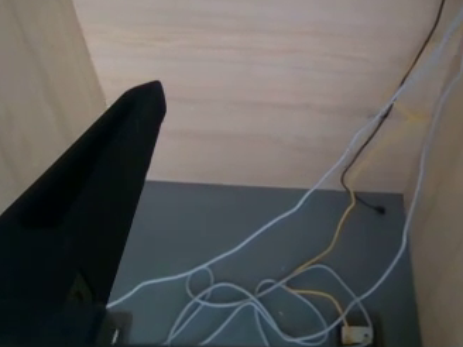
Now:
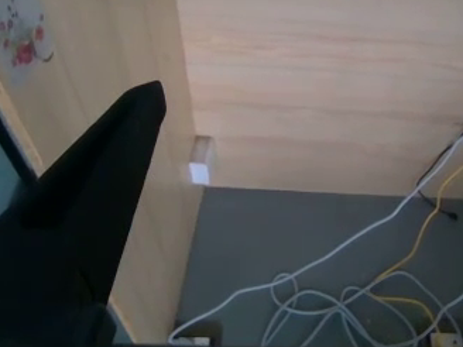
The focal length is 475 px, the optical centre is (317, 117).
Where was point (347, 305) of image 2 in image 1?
[260, 298]
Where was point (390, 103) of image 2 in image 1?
[299, 95]
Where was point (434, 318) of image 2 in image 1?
[342, 310]
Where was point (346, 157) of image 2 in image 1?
[267, 150]
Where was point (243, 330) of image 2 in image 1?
[154, 319]
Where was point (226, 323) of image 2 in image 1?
[135, 315]
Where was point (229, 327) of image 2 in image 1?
[138, 319]
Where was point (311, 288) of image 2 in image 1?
[226, 280]
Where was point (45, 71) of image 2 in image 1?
out of view
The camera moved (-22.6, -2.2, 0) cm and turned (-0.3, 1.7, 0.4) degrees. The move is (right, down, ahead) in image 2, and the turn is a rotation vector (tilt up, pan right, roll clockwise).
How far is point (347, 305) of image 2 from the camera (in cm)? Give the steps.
Same point in image 1: (260, 298)
Lens distortion: small
With the camera's turn undone = (260, 298) rotated by (0.3, -1.7, -0.4) degrees = (247, 296)
Shift in x = 247 − 347 = -100 px
Pixels from centre = 247 − 317 = -70 px
Depth = (focal length × move right − pixels from centre × move ahead) / shift = (475 × (-22.6) − (-70) × 0) / (-100) = (-10735 − 0) / (-100) = -10735 / (-100) = 107.3 cm
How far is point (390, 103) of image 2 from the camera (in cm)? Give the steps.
Same point in image 1: (299, 95)
Lens distortion: small
With the camera's turn undone = (299, 95) rotated by (0.3, -1.7, -0.4) degrees = (285, 93)
Shift in x = 285 − 390 = -105 px
Pixels from centre = 285 − 317 = -32 px
Depth = (focal length × move right − pixels from centre × move ahead) / shift = (475 × (-22.6) − (-32) × 0) / (-105) = (-10735 − 0) / (-105) = -10735 / (-105) = 102.2 cm
